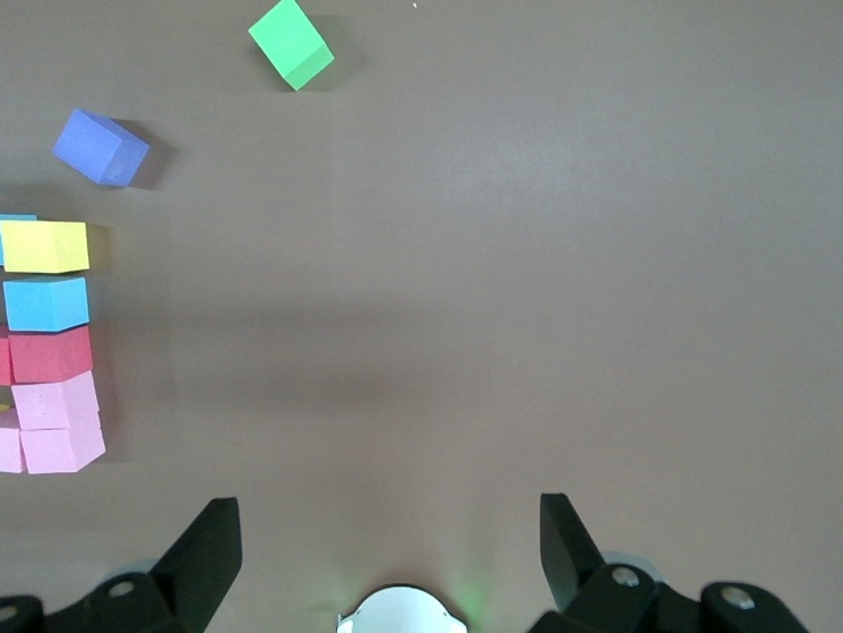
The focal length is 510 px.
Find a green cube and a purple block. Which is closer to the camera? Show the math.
Green cube: at (285, 33), depth ~ 54.7 cm
Purple block: at (48, 405), depth ~ 63.4 cm
Comparison: 54.7 < 63.4
Closer: green cube
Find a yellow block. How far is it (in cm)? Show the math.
Location: (36, 247)
Endpoints: (44, 222), (44, 272)
Span in the image = 272 - 222 = 50 px
True span ~ 5.9 cm
Distance from the camera = focal length * true span / span in the image = 510 * 5.9 / 50 = 60.2 cm
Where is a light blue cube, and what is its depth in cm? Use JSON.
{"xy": [95, 145], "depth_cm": 57.3}
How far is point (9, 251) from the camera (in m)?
0.592
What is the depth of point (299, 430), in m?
0.699
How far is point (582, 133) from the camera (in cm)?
62.0
